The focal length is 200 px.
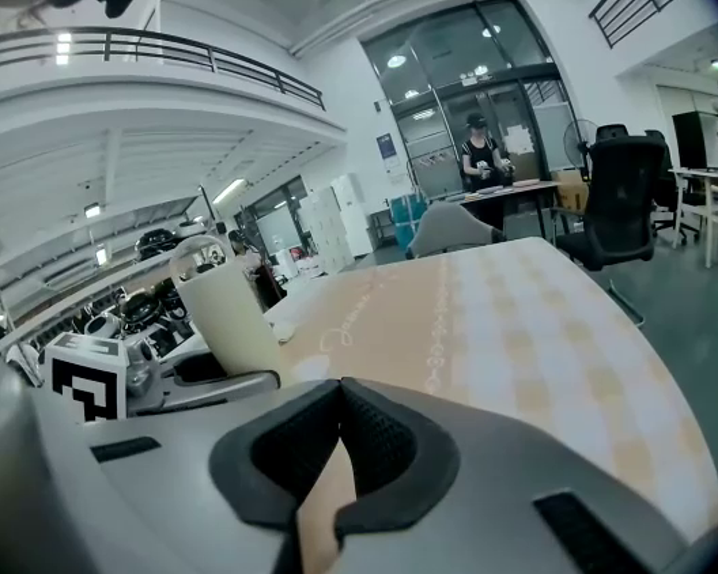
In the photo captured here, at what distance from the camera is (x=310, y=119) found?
267.9cm

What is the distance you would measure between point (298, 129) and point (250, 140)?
780mm

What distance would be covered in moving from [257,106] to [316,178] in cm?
258.5

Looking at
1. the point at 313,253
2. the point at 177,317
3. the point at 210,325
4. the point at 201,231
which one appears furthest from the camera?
the point at 313,253

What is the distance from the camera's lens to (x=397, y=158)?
11.670 ft

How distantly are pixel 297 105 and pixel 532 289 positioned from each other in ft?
11.581

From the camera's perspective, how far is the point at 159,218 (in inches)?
54.98

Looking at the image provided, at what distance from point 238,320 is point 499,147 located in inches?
189.85

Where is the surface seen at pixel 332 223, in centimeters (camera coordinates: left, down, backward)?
(56.0, -135.9, -424.3)

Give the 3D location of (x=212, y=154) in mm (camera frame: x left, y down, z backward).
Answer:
(2291, -2108, -2418)

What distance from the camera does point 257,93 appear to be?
165.1 cm

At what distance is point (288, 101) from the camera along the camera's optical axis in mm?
2130

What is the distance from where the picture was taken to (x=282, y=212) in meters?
5.325

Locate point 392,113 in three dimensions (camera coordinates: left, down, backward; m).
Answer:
(-0.710, -3.342, -3.230)

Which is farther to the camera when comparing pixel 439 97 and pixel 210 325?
pixel 439 97

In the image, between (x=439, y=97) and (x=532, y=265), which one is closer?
(x=532, y=265)

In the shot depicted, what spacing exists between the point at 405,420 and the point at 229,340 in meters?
0.151

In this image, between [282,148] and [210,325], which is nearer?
[210,325]

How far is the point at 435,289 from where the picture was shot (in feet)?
1.203

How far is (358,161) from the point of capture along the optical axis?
12.564 feet

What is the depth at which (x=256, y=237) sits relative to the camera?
214.6cm

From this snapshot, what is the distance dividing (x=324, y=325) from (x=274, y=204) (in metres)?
5.971

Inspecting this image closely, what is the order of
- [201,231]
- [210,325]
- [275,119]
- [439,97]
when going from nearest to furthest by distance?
[210,325] < [201,231] < [275,119] < [439,97]
